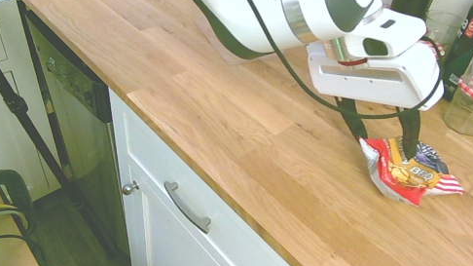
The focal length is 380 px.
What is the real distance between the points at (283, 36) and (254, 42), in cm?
3.7
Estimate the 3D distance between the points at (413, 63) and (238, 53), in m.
0.198
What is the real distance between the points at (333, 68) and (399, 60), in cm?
12.6
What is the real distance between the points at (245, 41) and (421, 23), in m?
0.206
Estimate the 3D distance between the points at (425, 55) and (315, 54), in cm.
16.1
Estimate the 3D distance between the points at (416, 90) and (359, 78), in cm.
8.3
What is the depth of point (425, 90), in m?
0.441
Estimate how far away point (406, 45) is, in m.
0.433
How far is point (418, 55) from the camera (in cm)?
44.0
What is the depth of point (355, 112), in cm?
58.7
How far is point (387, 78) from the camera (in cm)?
47.9
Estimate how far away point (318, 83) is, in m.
0.598
